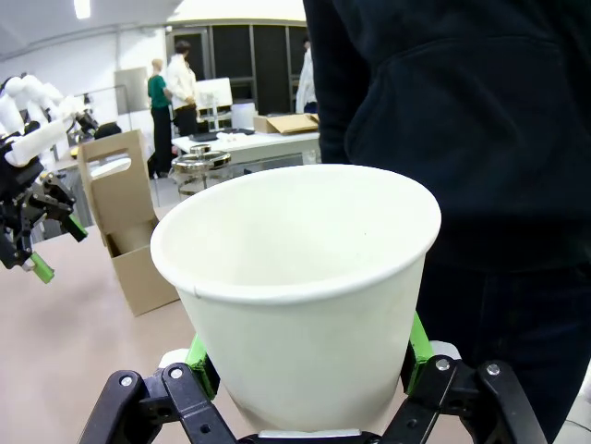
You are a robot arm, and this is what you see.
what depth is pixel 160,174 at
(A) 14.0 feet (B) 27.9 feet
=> A
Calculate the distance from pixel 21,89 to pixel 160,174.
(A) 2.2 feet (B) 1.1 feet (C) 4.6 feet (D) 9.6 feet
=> D
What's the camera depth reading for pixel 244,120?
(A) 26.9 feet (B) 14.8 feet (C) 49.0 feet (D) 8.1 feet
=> B
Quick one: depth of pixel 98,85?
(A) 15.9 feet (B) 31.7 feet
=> A
